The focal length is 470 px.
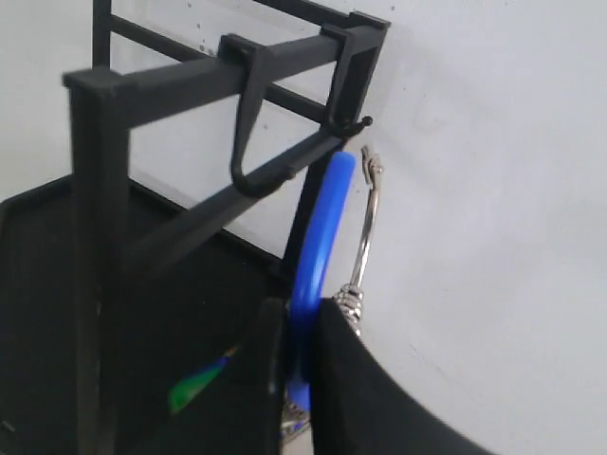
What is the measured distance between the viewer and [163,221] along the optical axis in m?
0.416

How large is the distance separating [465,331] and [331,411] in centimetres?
31.7

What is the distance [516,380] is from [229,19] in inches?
13.65

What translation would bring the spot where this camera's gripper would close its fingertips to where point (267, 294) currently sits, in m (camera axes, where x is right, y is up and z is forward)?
(-0.026, -0.035, 0.246)

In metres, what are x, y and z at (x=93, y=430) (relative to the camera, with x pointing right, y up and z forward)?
(-0.083, -0.088, 0.187)

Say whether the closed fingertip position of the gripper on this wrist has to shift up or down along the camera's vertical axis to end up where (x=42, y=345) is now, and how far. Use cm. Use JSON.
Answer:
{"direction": "down", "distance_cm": 5.2}

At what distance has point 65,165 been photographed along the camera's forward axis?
0.536 m

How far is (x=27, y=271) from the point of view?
334mm

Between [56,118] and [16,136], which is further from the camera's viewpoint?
[16,136]

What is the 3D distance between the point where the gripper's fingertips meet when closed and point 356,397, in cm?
4.7

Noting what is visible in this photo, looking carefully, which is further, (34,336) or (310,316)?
(34,336)

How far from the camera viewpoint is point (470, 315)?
0.350m

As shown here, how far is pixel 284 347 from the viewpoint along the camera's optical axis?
3.68 inches

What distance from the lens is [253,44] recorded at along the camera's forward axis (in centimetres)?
16.6

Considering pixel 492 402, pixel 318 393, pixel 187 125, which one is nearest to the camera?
pixel 318 393

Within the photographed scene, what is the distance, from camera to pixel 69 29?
0.454 meters

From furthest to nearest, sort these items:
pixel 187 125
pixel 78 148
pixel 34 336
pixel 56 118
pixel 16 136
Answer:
pixel 16 136, pixel 56 118, pixel 187 125, pixel 34 336, pixel 78 148

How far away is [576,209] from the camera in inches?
11.38

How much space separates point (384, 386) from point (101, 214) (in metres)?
0.094

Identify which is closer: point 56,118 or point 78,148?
point 78,148

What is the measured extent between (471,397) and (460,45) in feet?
0.885

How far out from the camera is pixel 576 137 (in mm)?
275

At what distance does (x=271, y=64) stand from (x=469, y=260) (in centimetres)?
22.4

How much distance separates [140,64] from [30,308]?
0.737 feet

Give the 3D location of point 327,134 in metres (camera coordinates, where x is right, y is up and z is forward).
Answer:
(0.016, 0.046, 0.288)

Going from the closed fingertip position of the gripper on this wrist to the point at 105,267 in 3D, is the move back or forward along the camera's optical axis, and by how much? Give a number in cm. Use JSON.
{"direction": "forward", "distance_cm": 2.4}

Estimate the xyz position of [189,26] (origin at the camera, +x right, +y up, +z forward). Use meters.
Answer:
(-0.091, 0.147, 0.378)
